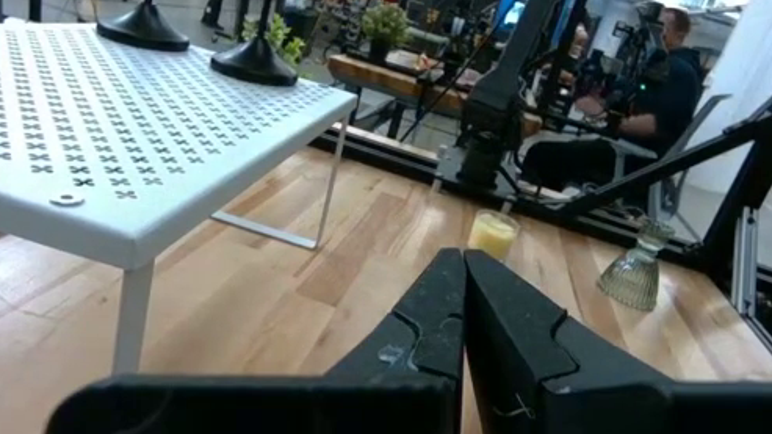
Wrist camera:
how far up or down should you move the gripper, in its own frame, to line up on the black candlestick near [141, 30]? [mm] Number only. Count up as positive. 41
What is the depth gap between the gripper fingertips and the black candlestick near [141, 30], along the approach direction only? [mm] Number only. 324
Can you confirm the black candlestick near [141, 30] lies to the right of the end effector? Return a boolean. False
